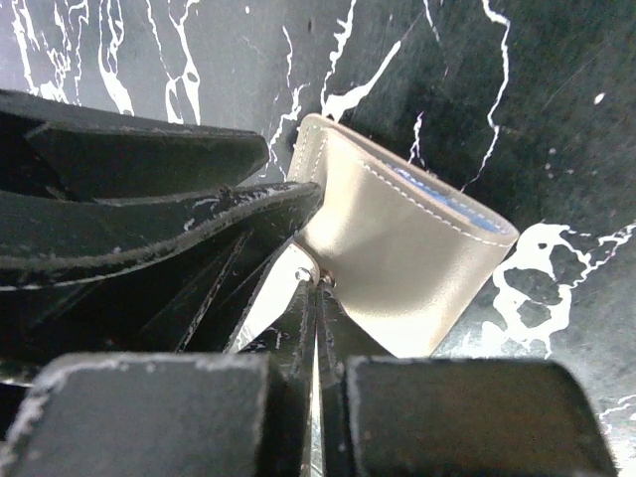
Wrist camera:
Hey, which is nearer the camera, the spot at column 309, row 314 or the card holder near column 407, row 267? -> spot at column 309, row 314
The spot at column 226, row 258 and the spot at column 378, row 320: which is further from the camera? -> spot at column 378, row 320
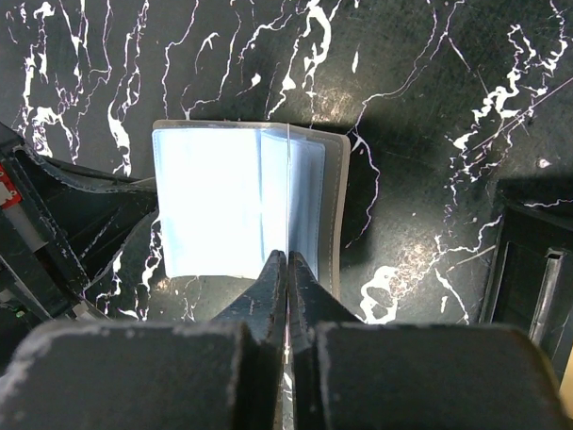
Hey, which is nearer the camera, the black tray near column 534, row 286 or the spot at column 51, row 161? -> black tray near column 534, row 286
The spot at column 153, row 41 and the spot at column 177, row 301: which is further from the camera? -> spot at column 177, row 301
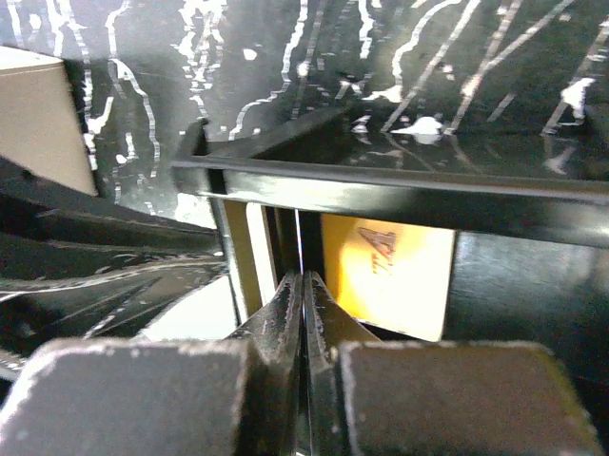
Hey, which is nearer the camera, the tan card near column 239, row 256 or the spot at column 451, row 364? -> spot at column 451, row 364
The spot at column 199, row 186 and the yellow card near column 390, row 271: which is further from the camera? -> yellow card near column 390, row 271
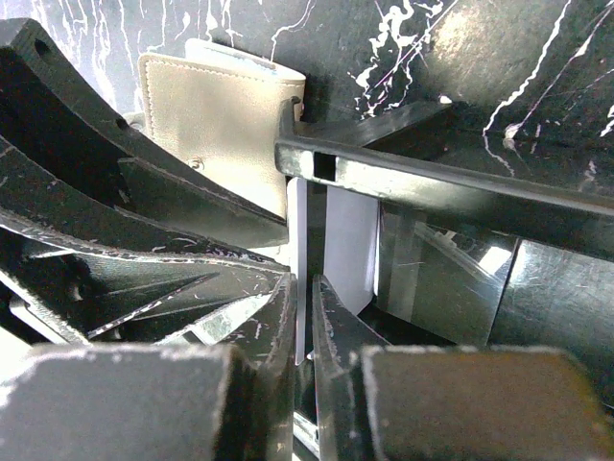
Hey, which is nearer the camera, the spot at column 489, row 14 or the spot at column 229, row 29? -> spot at column 489, row 14
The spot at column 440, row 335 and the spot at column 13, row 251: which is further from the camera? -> spot at column 440, row 335
